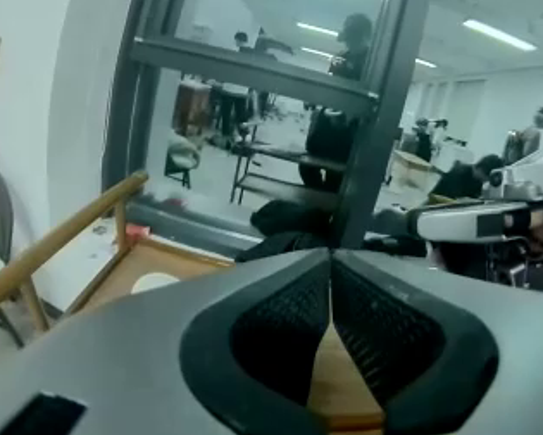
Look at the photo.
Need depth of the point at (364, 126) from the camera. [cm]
78.6 centimetres
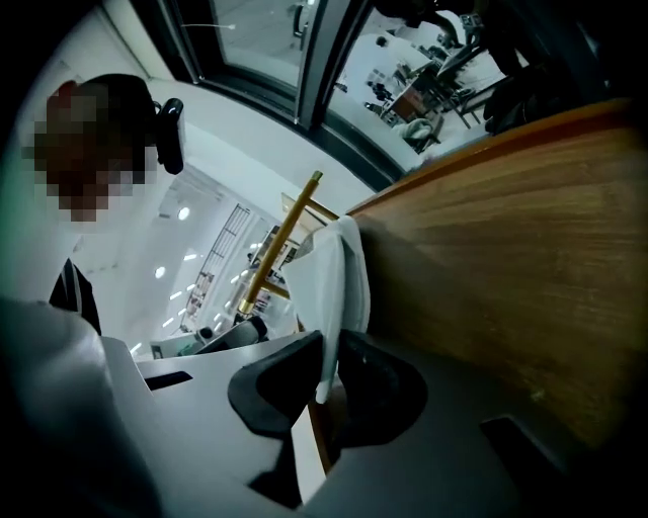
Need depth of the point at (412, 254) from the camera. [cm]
13.9 centimetres
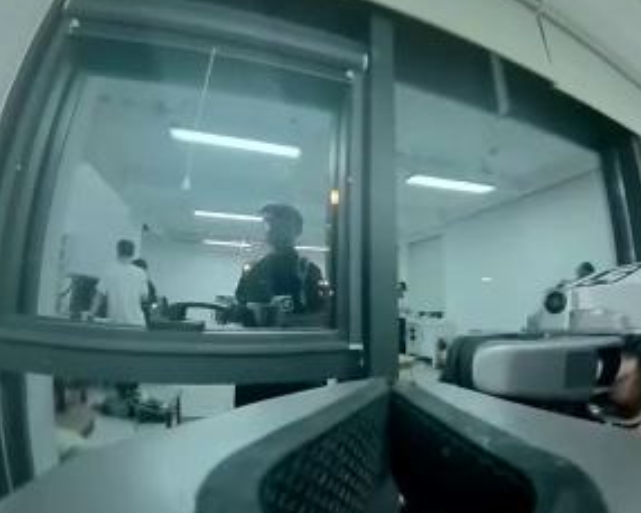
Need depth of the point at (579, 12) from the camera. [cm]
118.2 centimetres
